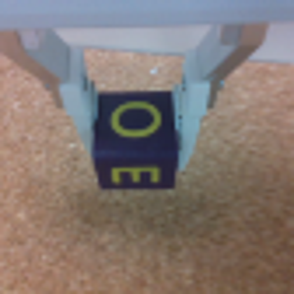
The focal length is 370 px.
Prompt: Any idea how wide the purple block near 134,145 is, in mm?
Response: ~35 mm

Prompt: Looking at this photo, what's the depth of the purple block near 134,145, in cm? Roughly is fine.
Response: ~16 cm

